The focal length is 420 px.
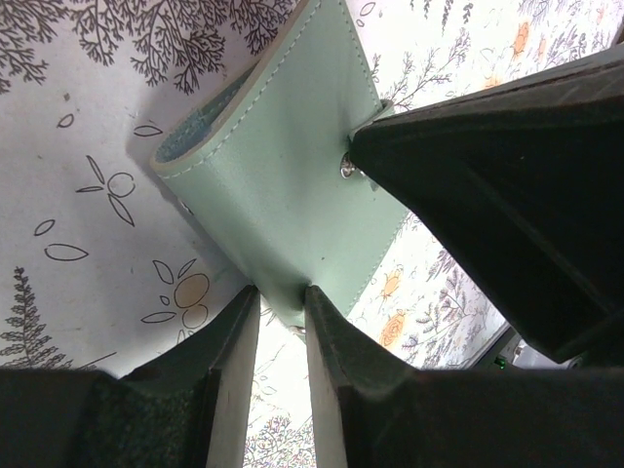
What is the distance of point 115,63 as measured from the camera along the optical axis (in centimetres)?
9.3

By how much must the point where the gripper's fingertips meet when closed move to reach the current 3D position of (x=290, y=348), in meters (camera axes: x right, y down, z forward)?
(0.001, 0.029, 0.030)

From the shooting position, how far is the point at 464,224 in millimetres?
115

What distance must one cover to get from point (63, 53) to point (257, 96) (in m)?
0.04

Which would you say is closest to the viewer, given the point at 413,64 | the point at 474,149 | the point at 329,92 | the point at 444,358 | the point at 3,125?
the point at 3,125

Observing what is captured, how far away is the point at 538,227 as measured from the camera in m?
0.10

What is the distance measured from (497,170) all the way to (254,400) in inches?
5.07

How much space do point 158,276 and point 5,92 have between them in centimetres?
5.9

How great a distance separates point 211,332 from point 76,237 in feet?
0.13

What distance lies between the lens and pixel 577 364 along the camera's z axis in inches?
3.77

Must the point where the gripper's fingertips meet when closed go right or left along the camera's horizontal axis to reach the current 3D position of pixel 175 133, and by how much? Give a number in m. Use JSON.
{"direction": "left", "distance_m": 0.024}

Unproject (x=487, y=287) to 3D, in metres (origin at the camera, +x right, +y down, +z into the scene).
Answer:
(0.045, 0.014, 0.112)

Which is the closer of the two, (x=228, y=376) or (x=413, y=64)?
(x=228, y=376)

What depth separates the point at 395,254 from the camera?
0.23 metres

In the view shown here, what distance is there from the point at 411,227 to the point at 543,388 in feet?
0.66

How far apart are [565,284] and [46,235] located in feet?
0.40

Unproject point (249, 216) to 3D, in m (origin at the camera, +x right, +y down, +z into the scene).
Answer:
(-0.018, -0.005, 0.117)

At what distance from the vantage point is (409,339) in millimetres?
279

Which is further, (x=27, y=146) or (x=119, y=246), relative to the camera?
(x=119, y=246)

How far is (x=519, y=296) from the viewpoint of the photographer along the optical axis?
0.11m

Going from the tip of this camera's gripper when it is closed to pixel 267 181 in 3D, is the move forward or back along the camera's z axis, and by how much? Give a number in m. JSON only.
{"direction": "back", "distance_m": 0.031}

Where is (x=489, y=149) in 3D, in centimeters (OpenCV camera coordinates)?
(4.0, -1.9, 9.7)

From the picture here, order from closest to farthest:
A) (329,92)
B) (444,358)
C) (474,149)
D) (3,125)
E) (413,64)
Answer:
(3,125), (474,149), (329,92), (413,64), (444,358)

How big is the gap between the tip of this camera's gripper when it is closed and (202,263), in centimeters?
3.3

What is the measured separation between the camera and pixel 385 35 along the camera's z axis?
0.538 feet

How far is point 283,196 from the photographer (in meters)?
0.12

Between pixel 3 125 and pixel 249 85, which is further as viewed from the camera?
pixel 249 85
